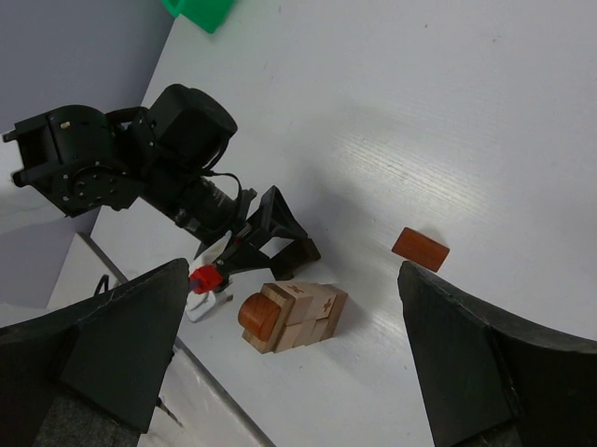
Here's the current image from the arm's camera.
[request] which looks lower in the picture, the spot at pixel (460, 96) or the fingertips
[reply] The fingertips.
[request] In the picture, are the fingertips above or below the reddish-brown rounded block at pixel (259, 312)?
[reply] Above.
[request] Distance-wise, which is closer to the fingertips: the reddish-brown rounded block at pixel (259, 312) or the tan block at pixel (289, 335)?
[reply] The reddish-brown rounded block.
